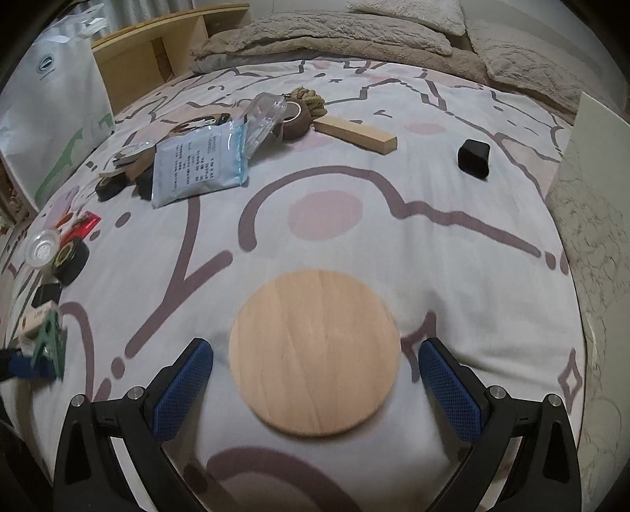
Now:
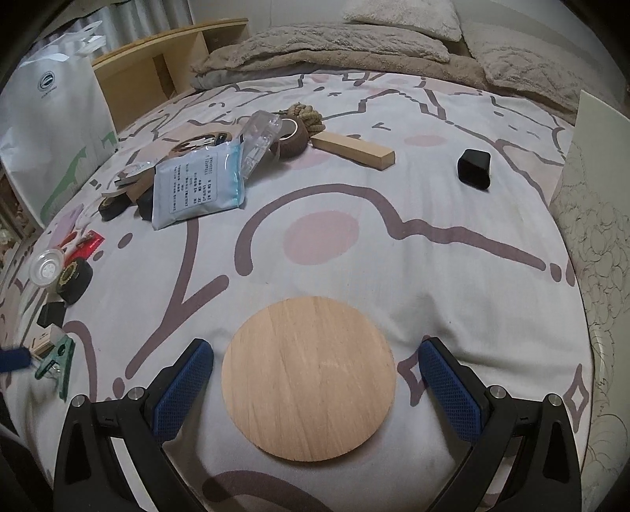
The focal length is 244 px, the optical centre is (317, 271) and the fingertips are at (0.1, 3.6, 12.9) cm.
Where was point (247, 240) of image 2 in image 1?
[250, 217]
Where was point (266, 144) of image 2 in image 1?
[271, 125]
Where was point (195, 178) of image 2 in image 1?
[198, 156]
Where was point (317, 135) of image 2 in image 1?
[319, 119]
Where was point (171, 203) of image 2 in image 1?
[172, 181]
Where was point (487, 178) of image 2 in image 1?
[486, 167]
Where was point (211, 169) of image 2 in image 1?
[214, 148]
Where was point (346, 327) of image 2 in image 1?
[352, 299]
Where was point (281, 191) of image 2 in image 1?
[284, 170]
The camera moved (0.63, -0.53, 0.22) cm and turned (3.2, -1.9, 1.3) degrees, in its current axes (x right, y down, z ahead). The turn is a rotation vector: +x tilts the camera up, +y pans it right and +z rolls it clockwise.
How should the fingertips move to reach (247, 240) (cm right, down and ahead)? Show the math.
Match in image 1: (250, 217)
Lens distortion: small
Without the rotation = (250, 217) rotated by (-3.2, 1.9, -1.3) degrees = (258, 233)
Disparity in x = 258 - 247 = 11 px
Pixels from centre = 258 - 317 = -59 px
Depth = (focal length · move right - pixels from centre · move ahead) / disparity = (244 · 0.63 - (-59) · 0.22) / 11 = (153.72 - (-12.98)) / 11 = 166.7 / 11 = 15.2 cm
Right of the camera ≈ -4.5 cm
Down from the camera ≈ -2.0 cm
From the fingertips = (right, down, depth) - fingertips = (-4.5, -2.0, 15.2) - (0.1, 3.6, 12.9) = (-4.6, -5.6, 2.3) cm
Would the fingertips close on that exact spot? no
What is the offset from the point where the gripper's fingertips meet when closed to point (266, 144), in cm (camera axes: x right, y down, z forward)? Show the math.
Match in image 1: (271, 125)
Lens distortion: too large to triangulate
Estimated depth ≈ 18.1 cm
Right of the camera ≈ -4.2 cm
Down from the camera ≈ -10.6 cm
From the fingertips = (right, down, depth) - fingertips = (-4.2, -10.6, 18.1) - (0.1, 3.6, 12.9) = (-4.3, -14.2, 5.2) cm
Would the fingertips close on that exact spot? no
